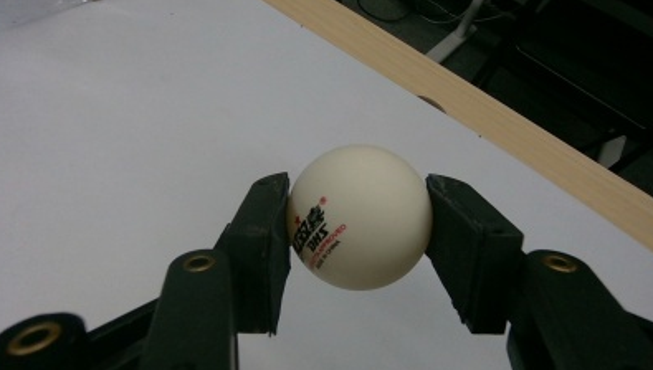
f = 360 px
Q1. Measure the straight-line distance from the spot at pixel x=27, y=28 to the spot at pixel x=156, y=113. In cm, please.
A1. 13.5 centimetres.

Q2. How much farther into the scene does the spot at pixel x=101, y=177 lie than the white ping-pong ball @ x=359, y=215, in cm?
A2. 15.4 centimetres.

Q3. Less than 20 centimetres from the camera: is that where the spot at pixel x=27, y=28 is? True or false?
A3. False.

